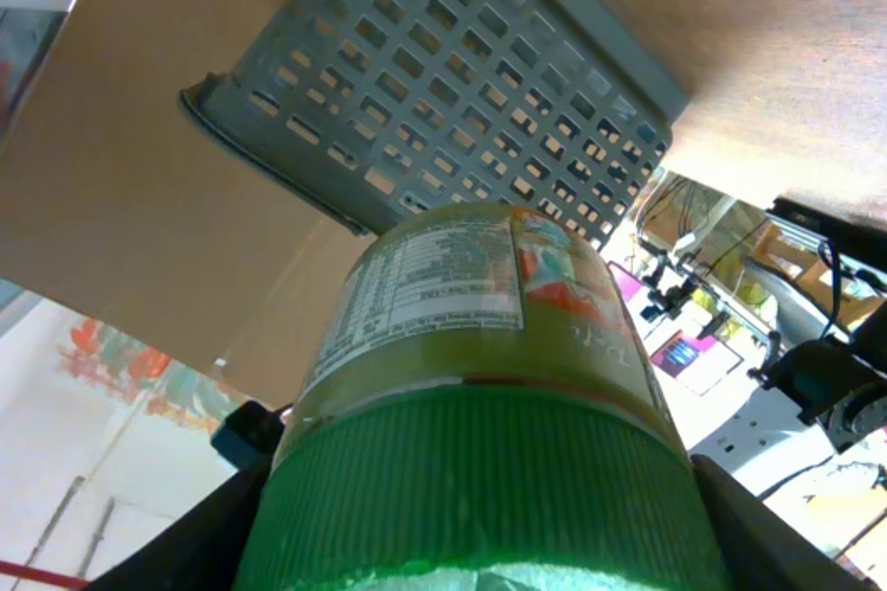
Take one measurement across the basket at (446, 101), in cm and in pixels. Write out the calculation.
True size: about 44.0 cm
Edge pixels: (181, 96), (672, 120)
Size in the image = sqrt((672 - 181)^2 + (120 - 96)^2) = 492 px
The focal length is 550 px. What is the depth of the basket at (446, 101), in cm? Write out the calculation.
Depth = focal length * true size / size in the image = 550 * 44.0 / 492 = 49.2 cm
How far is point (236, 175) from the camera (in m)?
0.801
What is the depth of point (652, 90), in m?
0.521
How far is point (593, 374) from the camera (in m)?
0.077
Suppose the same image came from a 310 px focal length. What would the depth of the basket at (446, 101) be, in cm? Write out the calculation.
Depth = focal length * true size / size in the image = 310 * 44.0 / 492 = 27.7 cm
